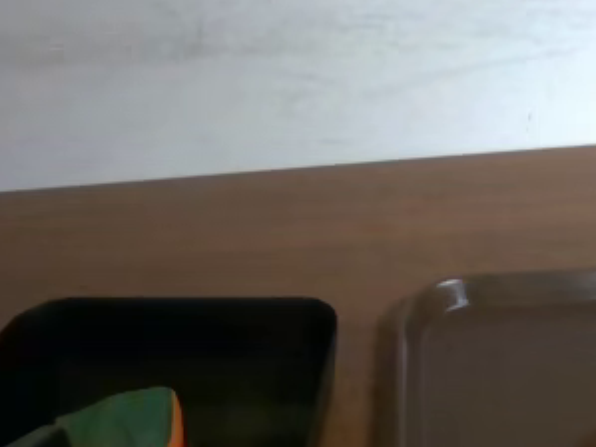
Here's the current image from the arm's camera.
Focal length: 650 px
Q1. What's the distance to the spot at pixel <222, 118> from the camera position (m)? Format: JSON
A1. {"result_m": 0.627}

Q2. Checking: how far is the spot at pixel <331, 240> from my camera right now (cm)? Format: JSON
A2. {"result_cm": 49.7}

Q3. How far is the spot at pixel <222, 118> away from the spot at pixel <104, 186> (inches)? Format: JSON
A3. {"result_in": 5.2}

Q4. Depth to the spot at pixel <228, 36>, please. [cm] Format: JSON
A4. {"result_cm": 58.8}

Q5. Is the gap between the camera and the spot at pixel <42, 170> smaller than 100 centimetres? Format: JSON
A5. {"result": true}

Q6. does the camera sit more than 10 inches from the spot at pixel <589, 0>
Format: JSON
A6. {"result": true}

